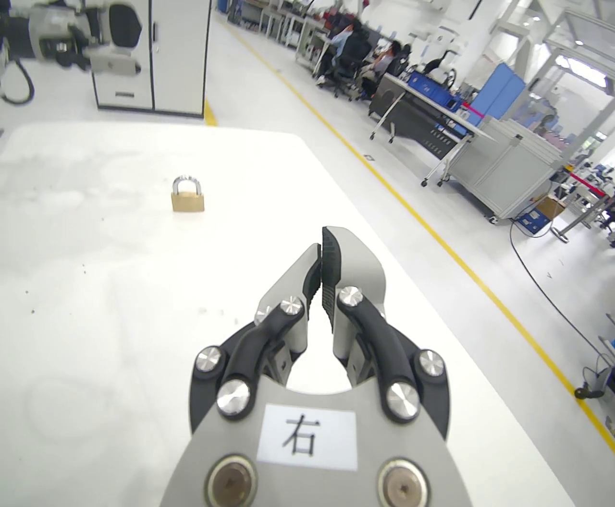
Under 5 meters from the camera, the surface at x=499, y=162?
A) Yes
B) No
-> A) Yes
Depth reading at the lock at pixel x=189, y=195?
A) 3.17 meters
B) 0.72 meters
C) 1.52 meters
D) 0.35 meters
-> D) 0.35 meters
What's the camera's distance to the surface at x=379, y=158?
A) 2.53 meters
B) 1.32 meters
-> A) 2.53 meters
How distant is the surface at x=499, y=162 from the lock at pixel x=189, y=195?
A) 0.64 meters
B) 1.06 meters
C) 1.76 meters
D) 2.92 meters
-> D) 2.92 meters
Along the camera's optical axis, how much farther is the surface at x=462, y=229 than the surface at x=432, y=285?
A) 0.30 meters
B) 0.59 meters
-> B) 0.59 meters
What's the camera's distance to the surface at x=219, y=279?
A) 0.07 meters
B) 0.62 meters
C) 0.30 meters
D) 0.14 meters
-> C) 0.30 meters
